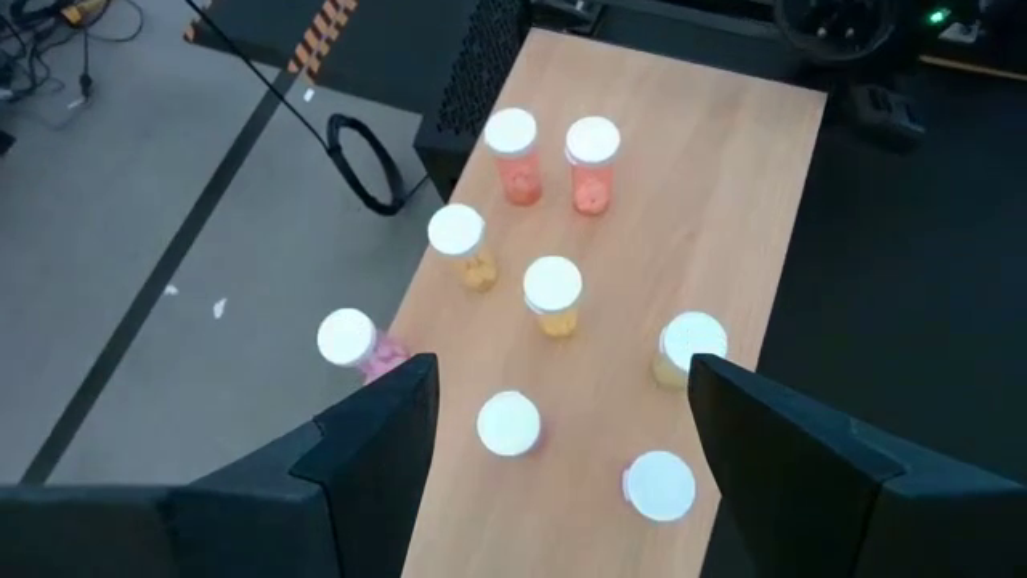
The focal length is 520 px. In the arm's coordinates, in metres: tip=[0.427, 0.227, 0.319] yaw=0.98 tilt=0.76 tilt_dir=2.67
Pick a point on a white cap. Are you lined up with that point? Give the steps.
White cap: pixel (658, 480)
Where the gripper would land if it went straight down: (576, 462)
Error right in the picture: about 0.032 m
Error up in the picture: about -0.012 m
Picture right, in the arm's axes = (cos(yaw), sin(yaw)) = (cos(0.98), sin(0.98)) = (0.557, 0.830)
Picture up, in the arm's axes = (-sin(yaw), cos(yaw)) = (-0.830, 0.557)
Move = error right * picture right + error up * picture up = 0.032 * (0.557, 0.830) + (-0.012) * (-0.830, 0.557) = (0.028, 0.020) m
New position = tip + move = (0.427, 0.227) + (0.028, 0.020) = (0.455, 0.247) m
Distance to move = sqrt(0.028^2 + 0.020^2) = 0.034 m
Lined up (within 0.02 m)? 0.034 >= 0.02, so no
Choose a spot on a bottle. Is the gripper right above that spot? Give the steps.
Bottle: pixel (458, 223)
Where the gripper would land if it went straight down: (576, 462)
Error right in the picture: about -0.051 m
Error up in the picture: about 0.105 m
Picture right, in the arm's axes = (cos(yaw), sin(yaw)) = (cos(0.98), sin(0.98)) = (0.557, 0.830)
Picture up, in the arm's axes = (-sin(yaw), cos(yaw)) = (-0.830, 0.557)
Move = error right * picture right + error up * picture up = -0.051 * (0.557, 0.830) + 0.105 * (-0.830, 0.557) = (-0.116, 0.016) m
New position = tip + move = (0.427, 0.227) + (-0.116, 0.016) = (0.311, 0.243) m
Distance to move = sqrt((-0.116)^2 + 0.016^2) = 0.117 m
Lined up (within 0.02 m)? 0.117 >= 0.02, so no
